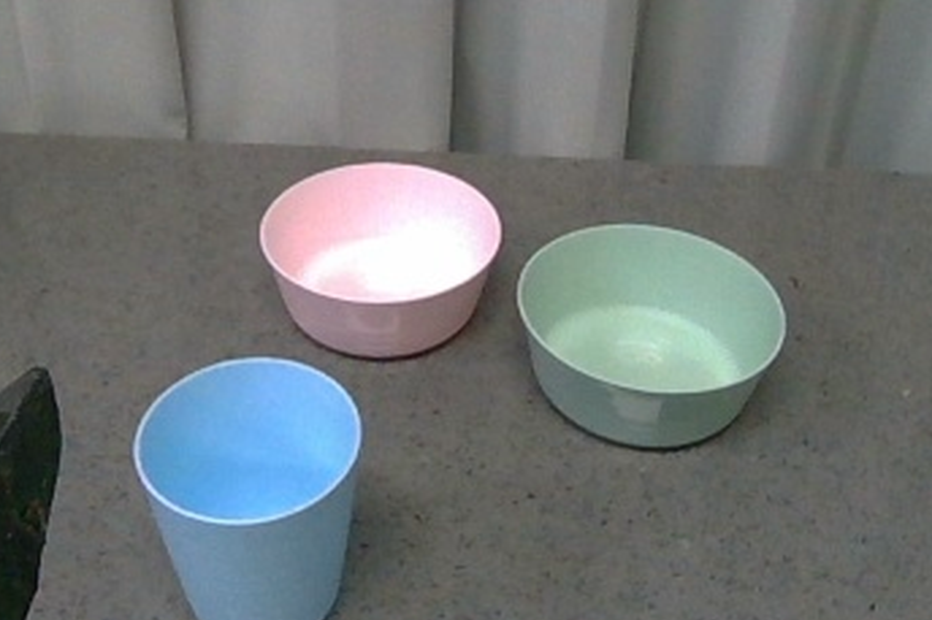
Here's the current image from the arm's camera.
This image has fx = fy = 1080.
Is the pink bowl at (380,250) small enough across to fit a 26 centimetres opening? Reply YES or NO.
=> YES
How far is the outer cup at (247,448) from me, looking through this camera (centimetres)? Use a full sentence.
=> Measured from the camera, the outer cup at (247,448) is 41.1 centimetres away.
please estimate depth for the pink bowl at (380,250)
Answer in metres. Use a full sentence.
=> In this image, the depth of the pink bowl at (380,250) is roughly 0.586 metres.
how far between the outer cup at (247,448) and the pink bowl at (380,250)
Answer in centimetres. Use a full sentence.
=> The segment joining the outer cup at (247,448) and the pink bowl at (380,250) has a length of 19.1 centimetres.
